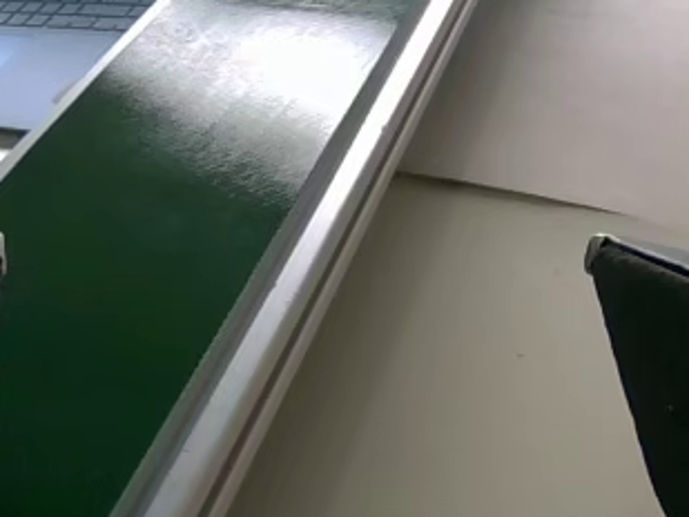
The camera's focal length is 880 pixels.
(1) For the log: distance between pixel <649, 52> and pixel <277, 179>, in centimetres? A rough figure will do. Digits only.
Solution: 20
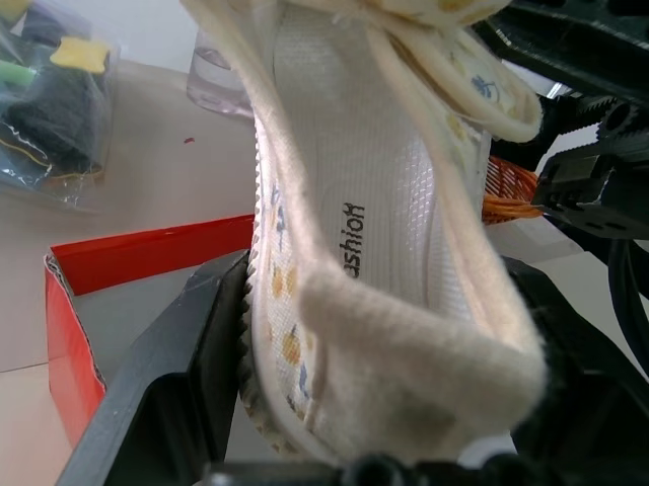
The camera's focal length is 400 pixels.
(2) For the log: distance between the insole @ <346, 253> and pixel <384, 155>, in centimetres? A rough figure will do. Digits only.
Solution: 3
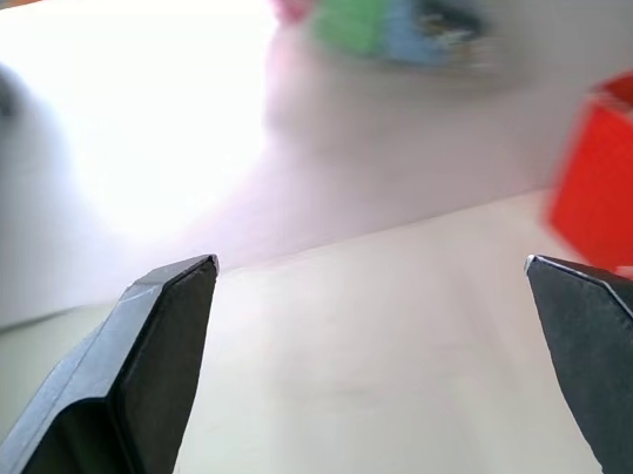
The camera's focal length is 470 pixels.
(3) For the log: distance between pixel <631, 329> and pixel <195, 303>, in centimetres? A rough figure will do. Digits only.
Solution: 7
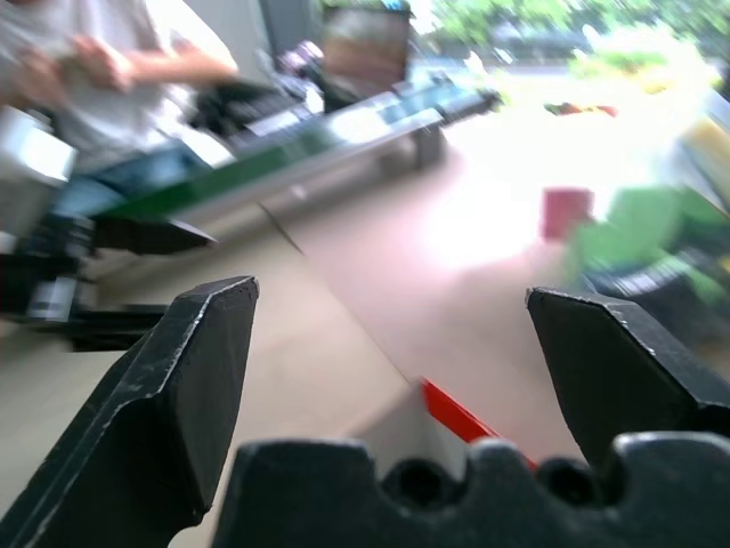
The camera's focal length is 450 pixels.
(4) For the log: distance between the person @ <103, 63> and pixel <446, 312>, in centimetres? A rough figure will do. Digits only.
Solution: 79
